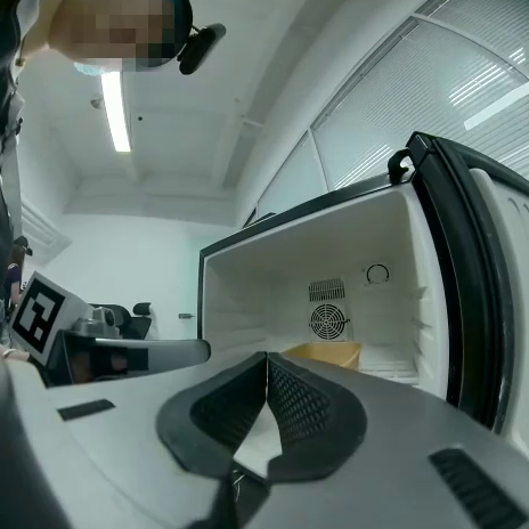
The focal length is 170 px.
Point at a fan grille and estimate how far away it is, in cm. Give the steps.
Pixel: (327, 318)
Opposite edges: (315, 309), (340, 334)
Apparent size = sqrt((340 - 315)^2 + (334 - 309)^2) = 35 px
Physical size ≈ 8.1 cm
Distance from the camera = focal length * physical size / apparent size = 170 * 8.1 / 35 = 39.3 cm
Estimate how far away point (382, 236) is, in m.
0.235
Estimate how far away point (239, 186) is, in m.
2.774
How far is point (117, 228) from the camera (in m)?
2.037
